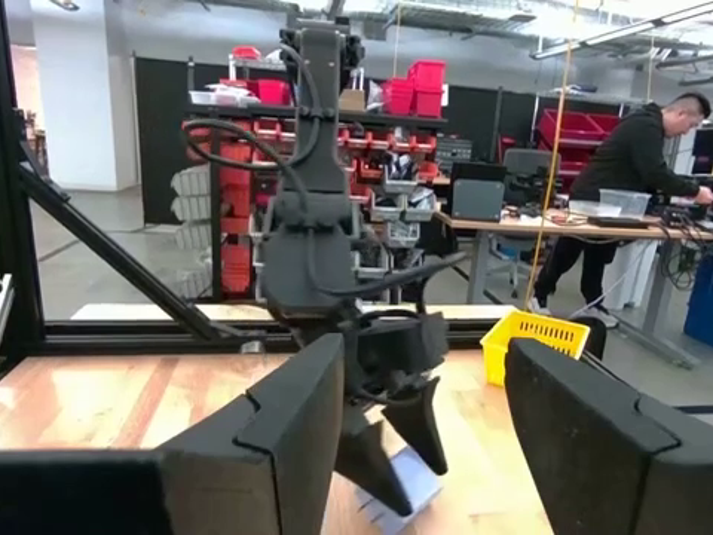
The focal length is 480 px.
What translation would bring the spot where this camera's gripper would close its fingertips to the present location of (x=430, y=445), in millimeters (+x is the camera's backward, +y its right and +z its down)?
(-299, 48, 133)

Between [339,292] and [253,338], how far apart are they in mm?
359

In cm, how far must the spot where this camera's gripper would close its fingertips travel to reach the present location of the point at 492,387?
52.2

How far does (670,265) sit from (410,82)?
198.6 cm

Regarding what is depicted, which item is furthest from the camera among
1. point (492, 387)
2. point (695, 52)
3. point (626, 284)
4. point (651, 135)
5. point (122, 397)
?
point (695, 52)

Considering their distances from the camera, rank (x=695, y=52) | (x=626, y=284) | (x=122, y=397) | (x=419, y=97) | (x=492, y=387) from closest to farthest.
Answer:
1. (x=122, y=397)
2. (x=492, y=387)
3. (x=419, y=97)
4. (x=626, y=284)
5. (x=695, y=52)

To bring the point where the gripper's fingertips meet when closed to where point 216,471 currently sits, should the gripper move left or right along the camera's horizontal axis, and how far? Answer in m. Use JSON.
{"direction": "left", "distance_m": 0.028}

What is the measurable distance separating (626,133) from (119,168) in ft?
14.654

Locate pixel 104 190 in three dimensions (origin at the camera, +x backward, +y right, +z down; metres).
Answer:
(-4.944, -2.548, -0.776)

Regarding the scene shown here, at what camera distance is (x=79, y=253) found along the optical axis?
3.739 metres

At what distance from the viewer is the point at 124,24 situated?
458.1cm

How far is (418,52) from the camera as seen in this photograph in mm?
4892

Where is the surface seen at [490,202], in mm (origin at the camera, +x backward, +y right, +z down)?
(-2247, 640, -307)

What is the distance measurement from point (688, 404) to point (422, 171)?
5.554 ft

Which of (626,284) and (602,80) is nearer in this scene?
(626,284)

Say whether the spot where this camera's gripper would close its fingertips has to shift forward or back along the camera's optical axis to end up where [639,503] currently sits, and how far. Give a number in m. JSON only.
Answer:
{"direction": "back", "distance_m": 0.051}

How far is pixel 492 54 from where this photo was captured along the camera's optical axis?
4.905 meters

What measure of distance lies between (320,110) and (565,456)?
0.393 metres

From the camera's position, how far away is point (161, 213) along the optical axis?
3.989m

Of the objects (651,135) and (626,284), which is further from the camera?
(626,284)

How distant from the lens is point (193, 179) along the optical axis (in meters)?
2.617

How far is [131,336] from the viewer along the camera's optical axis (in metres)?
0.638

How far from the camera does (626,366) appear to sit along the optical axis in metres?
2.597

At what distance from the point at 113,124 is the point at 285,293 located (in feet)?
17.005

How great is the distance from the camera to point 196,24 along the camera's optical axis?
4608 millimetres

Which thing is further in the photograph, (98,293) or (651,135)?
(98,293)

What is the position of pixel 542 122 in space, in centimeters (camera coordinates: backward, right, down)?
(-470.1, 187.0, -145.0)
